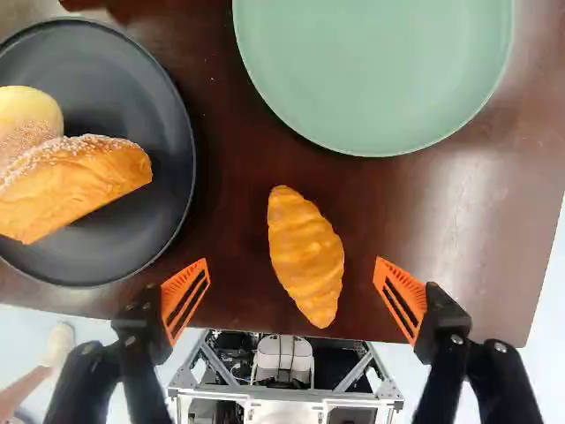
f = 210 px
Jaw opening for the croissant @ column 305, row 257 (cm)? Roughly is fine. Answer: It measures about 7 centimeters.
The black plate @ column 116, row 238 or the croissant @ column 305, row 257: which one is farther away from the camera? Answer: The farther one is the black plate.
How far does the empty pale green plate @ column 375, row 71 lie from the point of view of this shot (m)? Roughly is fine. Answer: Maybe 0.20 meters.
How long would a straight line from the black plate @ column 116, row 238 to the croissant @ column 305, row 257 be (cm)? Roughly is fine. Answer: Roughly 20 centimeters in a straight line.
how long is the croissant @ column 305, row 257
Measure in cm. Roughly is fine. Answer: That's around 12 centimeters.
